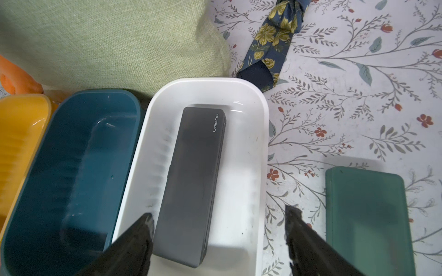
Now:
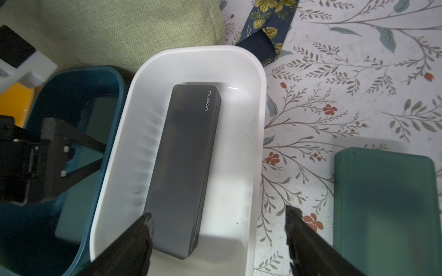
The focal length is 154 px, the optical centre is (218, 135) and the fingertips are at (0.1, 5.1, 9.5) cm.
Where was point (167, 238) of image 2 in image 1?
[179, 249]
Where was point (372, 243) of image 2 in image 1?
[358, 248]
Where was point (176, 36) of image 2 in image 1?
[191, 68]
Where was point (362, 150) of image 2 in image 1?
[347, 169]
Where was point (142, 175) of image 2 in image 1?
[154, 190]
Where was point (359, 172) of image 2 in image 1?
[345, 187]
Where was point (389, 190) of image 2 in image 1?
[370, 202]
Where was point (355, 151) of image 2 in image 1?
[341, 170]
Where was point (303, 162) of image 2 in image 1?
[299, 177]
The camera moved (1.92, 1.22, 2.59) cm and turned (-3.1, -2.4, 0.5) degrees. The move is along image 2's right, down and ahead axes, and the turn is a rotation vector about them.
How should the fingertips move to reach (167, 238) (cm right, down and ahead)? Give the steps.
Match in image 1: (179, 249)
Lens distortion: small
Corrected for the turn = (179, 249) rotated by (3.1, 2.4, -0.5) degrees = (188, 236)
Parallax in x = 188 − 167 = 21 px
Pixels from centre = 188 − 218 = -30 px
Depth = (focal length × move right − pixels from centre × move ahead) ÷ parallax = (154 × 1.92 − (-30) × 2.59) ÷ 21 = (295.68 − (-77.7)) ÷ 21 = 373.38 ÷ 21 = 17.8 cm
Right of the camera ≈ -6.0 cm
Down from the camera ≈ 11.2 cm
Offset = (right, down, depth) − fingertips = (-6.0, 11.2, 17.8) − (0.1, 5.1, 9.5) = (-6.1, 6.1, 8.3) cm
Between the fingers? no
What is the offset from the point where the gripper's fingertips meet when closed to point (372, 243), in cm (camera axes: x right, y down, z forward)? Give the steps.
Match in image 1: (358, 248)
Lens distortion: small
Corrected for the turn = (358, 248) rotated by (3.1, 2.4, -0.5) degrees = (366, 239)
Parallax in x = 366 − 372 = -6 px, too small to triangulate
Depth by eye ≈ 14.2 cm
Right of the camera ≈ 14.1 cm
Down from the camera ≈ 9.3 cm
Offset = (right, down, depth) − fingertips = (14.1, 9.3, 14.2) − (0.1, 5.1, 9.5) = (14.0, 4.2, 4.7) cm
Between the fingers? no
